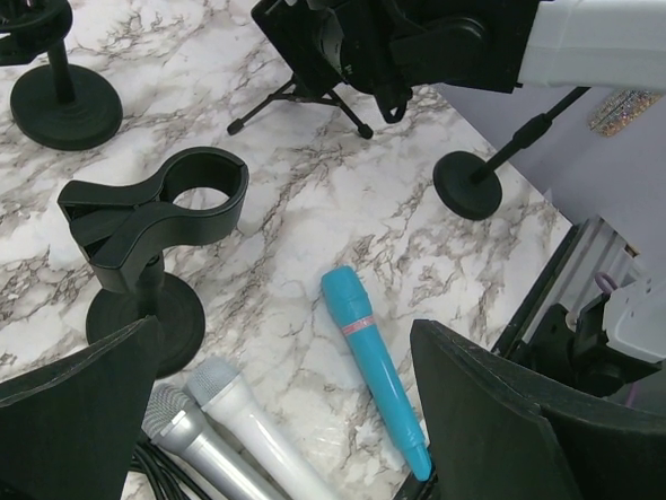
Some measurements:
**To come at the teal microphone at column 345, row 296 from its side facing the gripper, should you approach it from its left or right, in the camera's view?**
left

**On a mirror-reversed display of this view, which side of the silver microphone at column 175, row 423 would the teal microphone at column 345, row 296 show up on, right or left?**
left

**In a Cartesian frame with y pointing up over the image, would subtracting the y of the teal microphone at column 345, row 296 from the y of the silver microphone at column 175, row 423 give a negative or positive number?**
negative

**Before grasping, the arm should get the clip stand at column 122, row 226 into the image centre. Should the camera yaw left or right?**
left

